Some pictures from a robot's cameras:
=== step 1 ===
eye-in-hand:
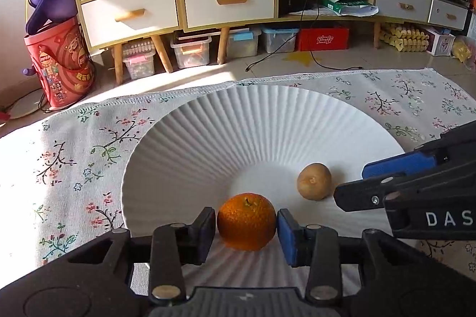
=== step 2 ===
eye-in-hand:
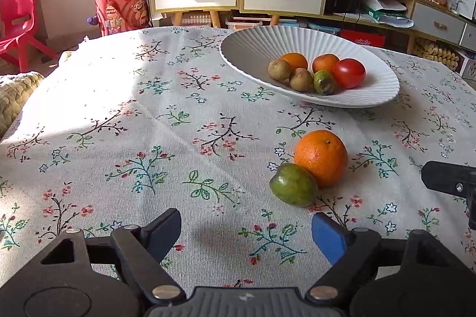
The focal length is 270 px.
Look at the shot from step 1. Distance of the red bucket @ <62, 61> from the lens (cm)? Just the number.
84.1
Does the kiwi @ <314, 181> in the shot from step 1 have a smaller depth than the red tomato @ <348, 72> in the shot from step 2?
yes
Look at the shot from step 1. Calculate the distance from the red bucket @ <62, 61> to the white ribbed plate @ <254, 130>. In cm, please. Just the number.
101.9
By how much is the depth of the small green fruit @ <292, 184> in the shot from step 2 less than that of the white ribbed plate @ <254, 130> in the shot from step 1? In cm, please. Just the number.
6.6
